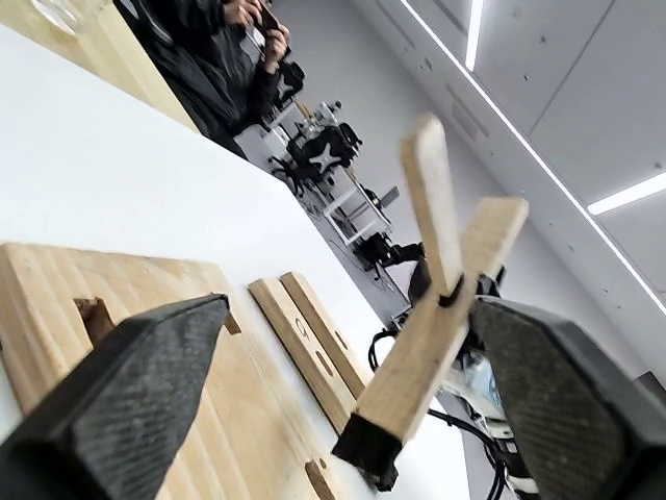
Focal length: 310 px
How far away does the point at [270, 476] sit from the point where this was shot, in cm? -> Somewhere near 19.2 centimeters.
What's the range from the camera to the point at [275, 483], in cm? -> 19.1 centimeters from the camera.
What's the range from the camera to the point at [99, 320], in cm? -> Maybe 16.6 centimeters.
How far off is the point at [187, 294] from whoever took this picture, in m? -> I'd say 0.220 meters.
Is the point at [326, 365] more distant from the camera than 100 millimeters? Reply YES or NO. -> YES.
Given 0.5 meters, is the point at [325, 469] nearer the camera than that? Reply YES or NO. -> YES.
